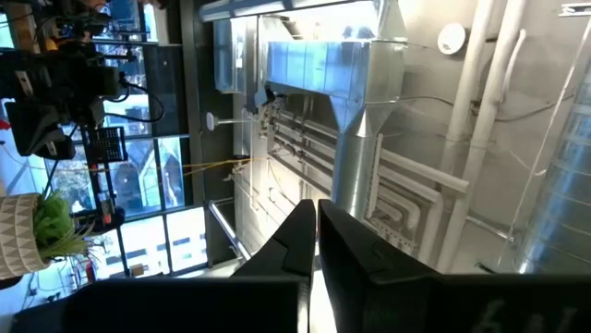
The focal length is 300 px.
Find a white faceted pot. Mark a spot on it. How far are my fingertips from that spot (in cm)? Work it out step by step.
Where the fingertips would meet: at (324, 218), depth: about 10.9 cm
White faceted pot: at (21, 262), depth: about 44.9 cm
Ahead = object depth - fingertip depth = 44.9 - 10.9 = 34.0 cm
Right of the fingertips: about -42.3 cm
Down from the fingertips: about 12.4 cm
Distance = sqrt(ahead^2 + right^2 + down^2) = sqrt(34.0^2 + (-42.3)^2 + 12.4^2) = 55.7 cm
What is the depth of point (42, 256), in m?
0.468
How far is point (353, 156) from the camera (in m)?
1.886
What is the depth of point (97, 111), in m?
0.509
